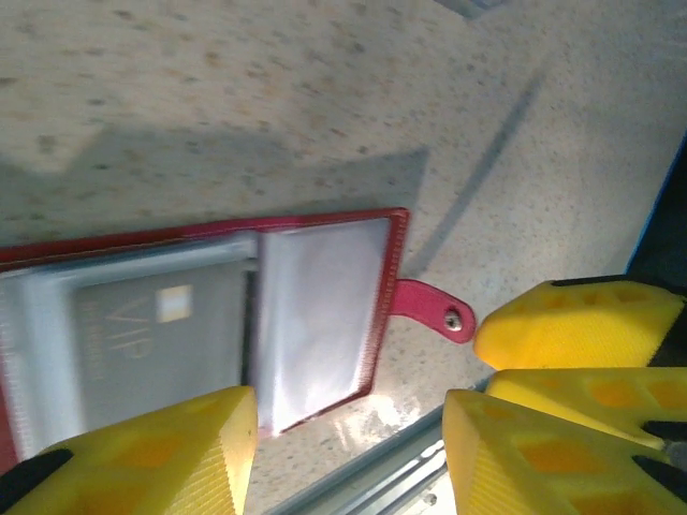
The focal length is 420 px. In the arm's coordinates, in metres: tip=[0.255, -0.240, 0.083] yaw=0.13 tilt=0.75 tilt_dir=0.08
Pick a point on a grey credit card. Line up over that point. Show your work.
Grey credit card: pixel (161, 342)
Going straight down, the gripper lands at: (222, 299)
Offset right in the picture ≈ -0.021 m
Offset up in the picture ≈ -0.006 m
Picture right, in the arm's axes = (cos(yaw), sin(yaw)) = (cos(0.13), sin(0.13)) = (0.992, 0.130)
Picture up, in the arm's axes = (-sin(yaw), cos(yaw)) = (-0.130, 0.992)
Move = offset right × picture right + offset up × picture up = -0.021 × (0.992, 0.130) + (-0.006) × (-0.130, 0.992) = (-0.020, -0.009) m
Target = tip + move = (0.255, -0.240) + (-0.020, -0.009) = (0.235, -0.249) m
Distance to move = √((-0.020)² + (-0.009)²) = 0.022 m
Lined up to begin with (within 0.02 m)? 0.022 ≥ 0.02, so no
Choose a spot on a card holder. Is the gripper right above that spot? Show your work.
Card holder: pixel (393, 280)
Going straight down, the gripper lands at: (222, 299)
Offset right in the picture ≈ 0.086 m
Offset up in the picture ≈ -0.031 m (measured in the arm's xy plane; from this camera angle, the point appears above the landing spot)
Picture right, in the arm's axes = (cos(yaw), sin(yaw)) = (cos(0.13), sin(0.13)) = (0.992, 0.130)
Picture up, in the arm's axes = (-sin(yaw), cos(yaw)) = (-0.130, 0.992)
Move = offset right × picture right + offset up × picture up = 0.086 × (0.992, 0.130) + (-0.031) × (-0.130, 0.992) = (0.089, -0.020) m
Target = tip + move = (0.255, -0.240) + (0.089, -0.020) = (0.344, -0.260) m
Distance to move = √(0.089² + (-0.020)²) = 0.091 m
Lined up (within 0.02 m)? 0.091 ≥ 0.02, so no
